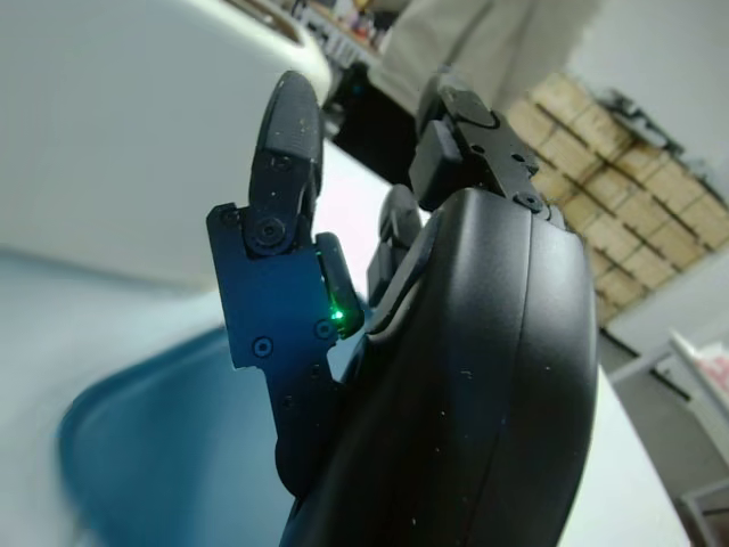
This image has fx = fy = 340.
[request] I want to know how far pixel (171, 68) is from the camera. (Unit: cm)
[reply] 12.5
[request] If I'm looking through this camera, how far away is pixel (155, 348)? (Unit: cm)
[reply] 18.1
[request] i need the depth for pixel (693, 230)
(Unit: cm)
[reply] 250.1
[request] Report the depth value at pixel (199, 38). (Unit: cm)
[reply] 12.0
